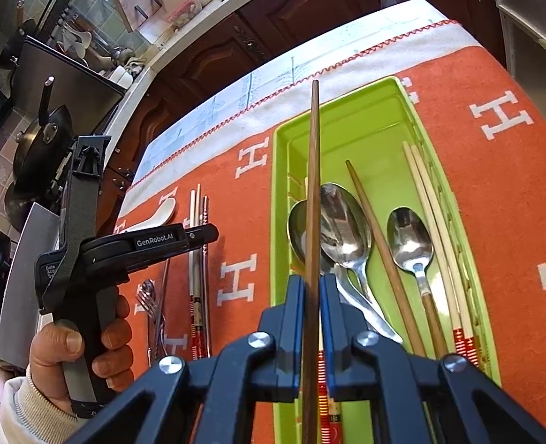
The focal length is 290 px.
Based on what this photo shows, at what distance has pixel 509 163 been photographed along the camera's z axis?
151 millimetres

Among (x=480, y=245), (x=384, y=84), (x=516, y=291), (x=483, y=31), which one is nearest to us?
(x=516, y=291)

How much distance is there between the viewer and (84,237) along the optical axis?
16.6 cm

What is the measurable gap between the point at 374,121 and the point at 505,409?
234 mm

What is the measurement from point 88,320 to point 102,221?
0.503 m

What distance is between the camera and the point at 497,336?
0.386ft

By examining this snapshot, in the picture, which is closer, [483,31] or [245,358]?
[245,358]

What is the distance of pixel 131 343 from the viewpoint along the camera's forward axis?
13.07 inches

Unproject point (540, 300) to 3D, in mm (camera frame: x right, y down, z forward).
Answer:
(152, 49, 107)

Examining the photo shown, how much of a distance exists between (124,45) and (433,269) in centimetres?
123.5

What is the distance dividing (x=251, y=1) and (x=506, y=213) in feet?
2.638

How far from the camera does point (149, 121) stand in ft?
2.585

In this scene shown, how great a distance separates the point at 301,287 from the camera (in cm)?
10.9

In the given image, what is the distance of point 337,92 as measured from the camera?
298mm

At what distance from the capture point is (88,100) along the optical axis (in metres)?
0.815

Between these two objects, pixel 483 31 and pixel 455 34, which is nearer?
pixel 455 34

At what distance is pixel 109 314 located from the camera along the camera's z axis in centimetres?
18.6

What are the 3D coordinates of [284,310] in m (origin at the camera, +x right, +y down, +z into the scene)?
(0.003, 0.030, 0.096)

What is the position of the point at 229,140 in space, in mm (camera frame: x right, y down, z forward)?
(-63, -113, 389)

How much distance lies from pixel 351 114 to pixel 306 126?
0.041 meters

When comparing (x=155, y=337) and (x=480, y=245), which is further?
(x=155, y=337)

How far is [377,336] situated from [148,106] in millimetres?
915

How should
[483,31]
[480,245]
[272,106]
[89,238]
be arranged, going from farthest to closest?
[483,31] > [272,106] > [89,238] > [480,245]
